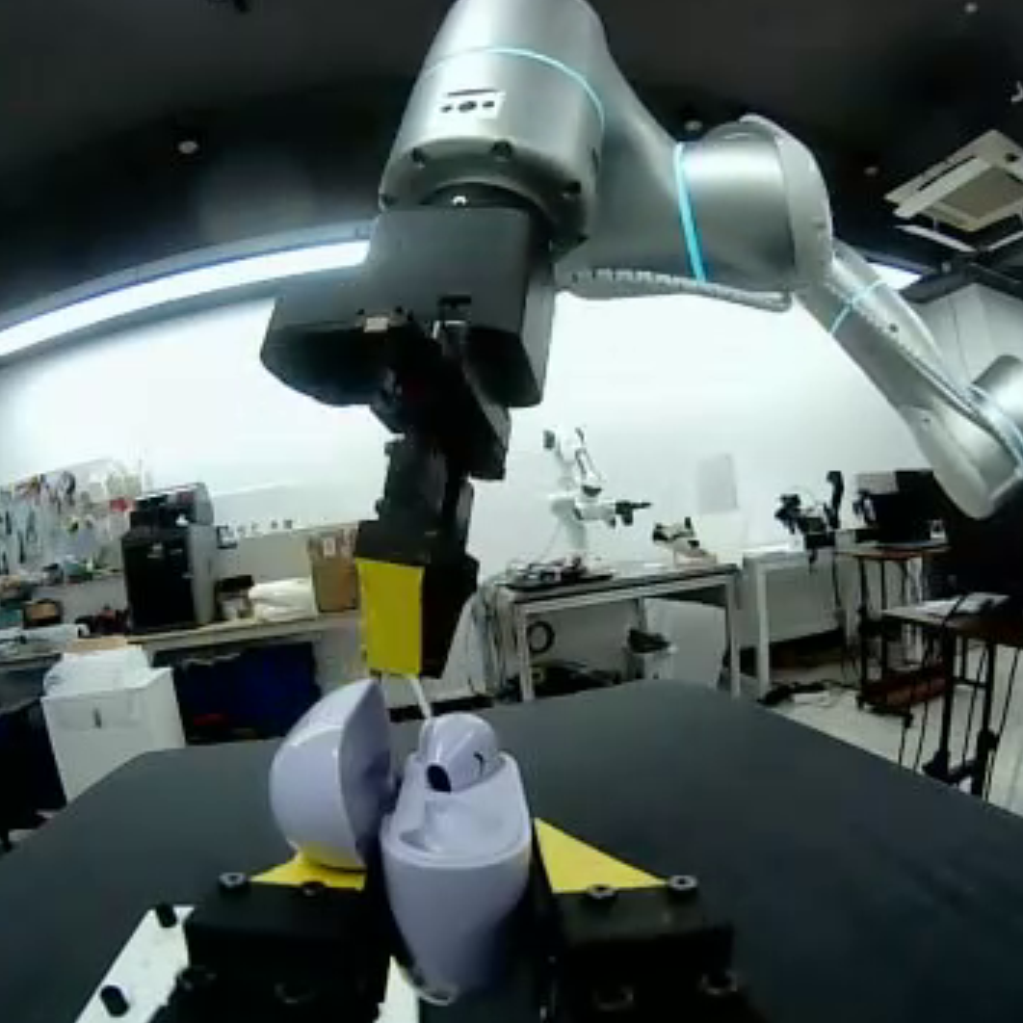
The breadth of the earbud near x=460, y=752 is about 1.4 cm.
The distance between the camera and the earbud near x=460, y=752 comes out to 10.4 cm.
